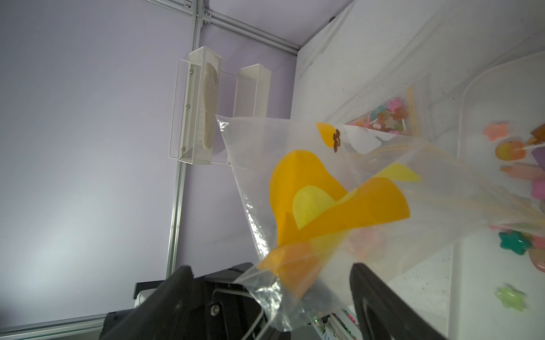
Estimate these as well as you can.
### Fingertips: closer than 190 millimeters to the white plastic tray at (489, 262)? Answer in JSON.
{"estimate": false}

